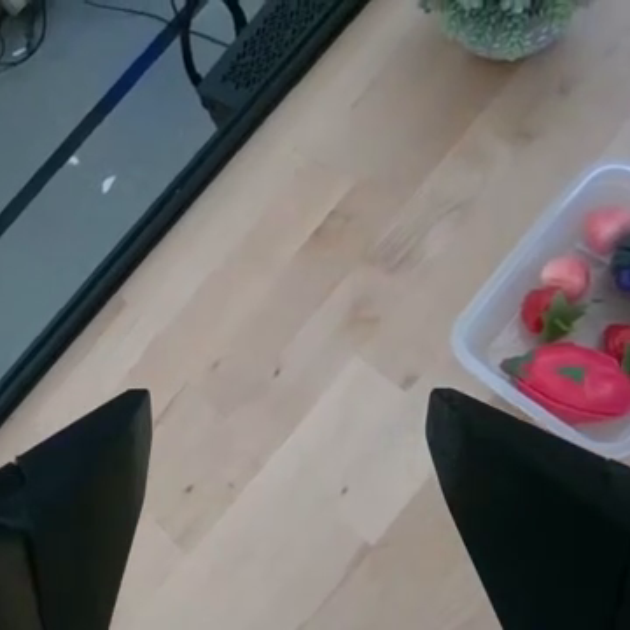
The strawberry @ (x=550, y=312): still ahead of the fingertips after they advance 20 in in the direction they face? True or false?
false
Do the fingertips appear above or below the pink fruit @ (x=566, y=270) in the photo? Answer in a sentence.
In the photo, the fingertips are below the pink fruit @ (x=566, y=270).
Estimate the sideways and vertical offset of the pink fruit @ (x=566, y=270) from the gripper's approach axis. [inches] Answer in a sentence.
It's 8.0 in right and 1.6 in down in the gripper's frame.
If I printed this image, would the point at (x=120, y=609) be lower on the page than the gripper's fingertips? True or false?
True.
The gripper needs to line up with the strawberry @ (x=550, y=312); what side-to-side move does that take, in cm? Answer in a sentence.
The left-right offset of the strawberry @ (x=550, y=312) with respect to the end effector is 18.5 cm right.
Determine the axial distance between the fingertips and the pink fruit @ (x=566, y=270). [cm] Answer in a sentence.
Counting only the direction the gripper points, the pink fruit @ (x=566, y=270) is ahead of the jaw tips by 26.5 cm.
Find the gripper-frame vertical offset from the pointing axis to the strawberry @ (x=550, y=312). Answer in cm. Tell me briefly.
You'd move 6.3 cm down.
